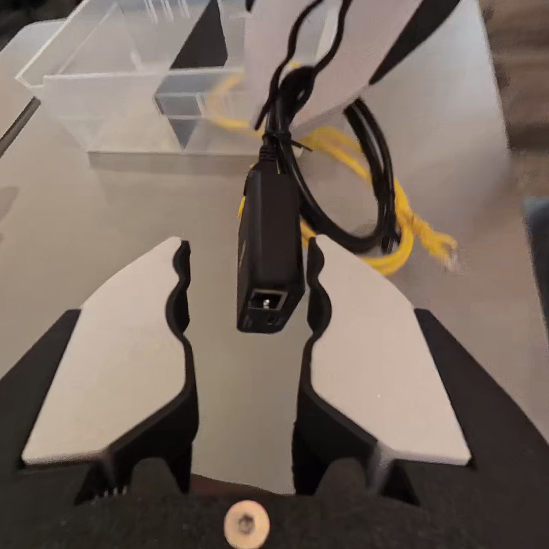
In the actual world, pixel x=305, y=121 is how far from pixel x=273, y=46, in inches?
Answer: 1.5
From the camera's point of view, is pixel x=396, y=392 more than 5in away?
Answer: no
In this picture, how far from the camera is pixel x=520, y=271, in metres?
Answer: 0.282
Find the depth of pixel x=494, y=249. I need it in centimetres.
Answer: 29.4
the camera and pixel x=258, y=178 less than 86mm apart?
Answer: no
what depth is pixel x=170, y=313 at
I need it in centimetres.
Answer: 8.9
